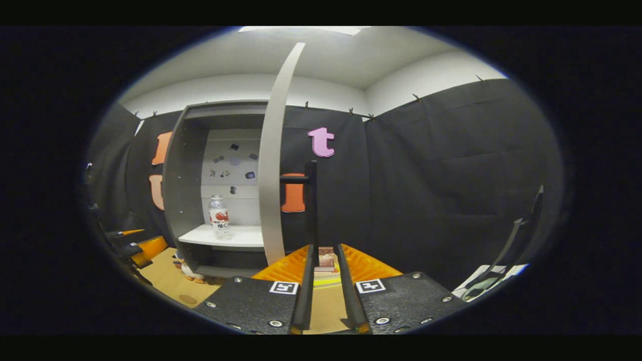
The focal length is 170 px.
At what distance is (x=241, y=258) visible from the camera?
0.700 metres

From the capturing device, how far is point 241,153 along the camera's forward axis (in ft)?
2.571

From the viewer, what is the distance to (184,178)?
1.633 feet

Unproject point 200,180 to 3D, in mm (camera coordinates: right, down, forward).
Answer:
(-639, -6, 681)

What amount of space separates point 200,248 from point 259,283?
2.739 ft

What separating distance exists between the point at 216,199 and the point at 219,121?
1.426ft

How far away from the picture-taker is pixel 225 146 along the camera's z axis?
755 millimetres

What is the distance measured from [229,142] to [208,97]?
0.727 meters

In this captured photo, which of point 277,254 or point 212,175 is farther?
point 212,175

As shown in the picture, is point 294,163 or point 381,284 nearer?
point 381,284

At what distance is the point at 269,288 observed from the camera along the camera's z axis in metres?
0.059

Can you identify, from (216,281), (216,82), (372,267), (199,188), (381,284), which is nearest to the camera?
(381,284)

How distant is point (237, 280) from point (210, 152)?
0.900m

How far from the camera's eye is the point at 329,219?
99.3 cm

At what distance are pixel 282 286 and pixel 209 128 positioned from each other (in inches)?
36.44

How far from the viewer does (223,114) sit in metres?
0.532

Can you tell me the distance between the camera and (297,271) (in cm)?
9.0

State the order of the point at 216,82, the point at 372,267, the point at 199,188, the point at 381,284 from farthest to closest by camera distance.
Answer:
1. the point at 216,82
2. the point at 199,188
3. the point at 372,267
4. the point at 381,284

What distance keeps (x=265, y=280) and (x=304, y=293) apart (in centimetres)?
2.2

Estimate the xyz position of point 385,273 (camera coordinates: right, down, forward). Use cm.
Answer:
(3.9, 6.4, 7.7)

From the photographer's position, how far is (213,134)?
73.2 cm

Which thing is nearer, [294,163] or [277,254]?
[277,254]

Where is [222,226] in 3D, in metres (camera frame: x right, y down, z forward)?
(-0.350, 0.181, 0.472)
